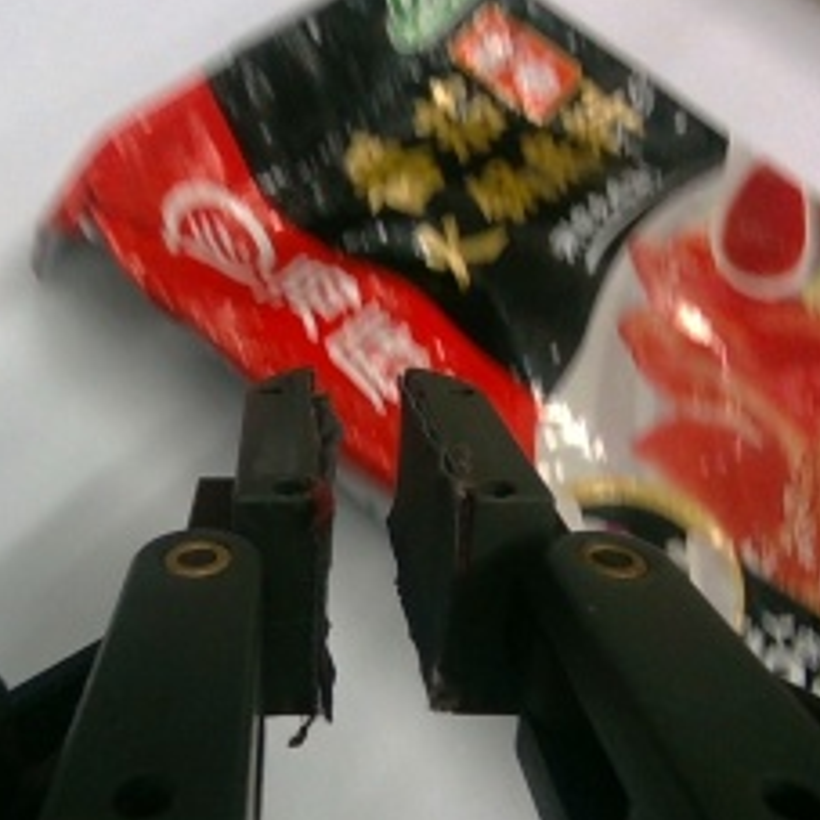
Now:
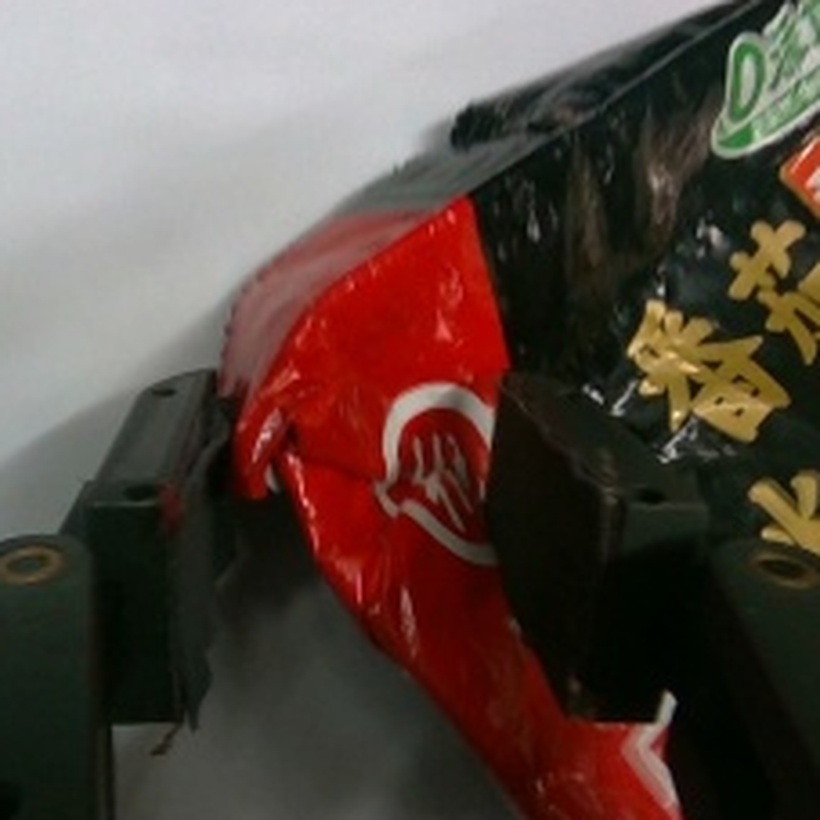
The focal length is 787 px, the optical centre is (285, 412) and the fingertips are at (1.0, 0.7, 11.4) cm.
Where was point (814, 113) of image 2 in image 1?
[465, 11]
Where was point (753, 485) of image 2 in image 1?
[420, 234]
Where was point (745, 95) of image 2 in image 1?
[406, 4]
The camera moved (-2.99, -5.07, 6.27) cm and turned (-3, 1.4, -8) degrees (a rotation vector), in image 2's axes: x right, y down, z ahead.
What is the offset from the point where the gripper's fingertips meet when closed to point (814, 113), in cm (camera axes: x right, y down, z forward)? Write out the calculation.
In image 1: (465, 11)
Lens distortion: small
Without the rotation = (465, 11) rotated by (3, -1.4, 8) degrees = (508, -11)
Parallax in x = 508 - 814 = -306 px
Pixels from centre = 508 - 285 = 223 px
Depth = (focal length * move right - pixels from centre * move ahead) / parallax = (787 * (-2.99) - 223 * 6.27) / (-306) = (-2353.13 - 1398.21) / (-306) = -3751.34 / (-306) = 12.3 cm
Right of the camera = (x - centre x) * depth / focal length = (814 - 285) * 12.3 / 787 = 8.3 cm
Down from the camera = (y - centre y) * depth / focal length = (113 - 412) * 12.3 / 787 = -4.7 cm
Offset = (right, down, depth) - fingertips = (8.3, -4.7, 12.3) - (1.0, 0.7, 11.4) = (7.3, -5.4, 0.9) cm
Would closing now pinch that exact spot? no
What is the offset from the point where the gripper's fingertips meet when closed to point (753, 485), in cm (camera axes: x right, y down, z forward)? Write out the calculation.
In image 1: (420, 234)
Lens distortion: small
Without the rotation = (420, 234) rotated by (3, -1.4, 8) degrees = (428, 211)
Parallax in x = 428 - 753 = -325 px
Pixels from centre = 428 - 285 = 143 px
Depth = (focal length * move right - pixels from centre * move ahead) / parallax = (787 * (-2.99) - 143 * 6.27) / (-325) = (-2353.13 - 896.61) / (-325) = -3249.74 / (-325) = 10.0 cm
Right of the camera = (x - centre x) * depth / focal length = (753 - 285) * 10.0 / 787 = 5.9 cm
Down from the camera = (y - centre y) * depth / focal length = (485 - 412) * 10.0 / 787 = 0.9 cm
Offset = (right, down, depth) - fingertips = (5.9, 0.9, 10.0) - (1.0, 0.7, 11.4) = (4.9, 0.2, -1.4) cm
Would closing now pinch that exact spot? no
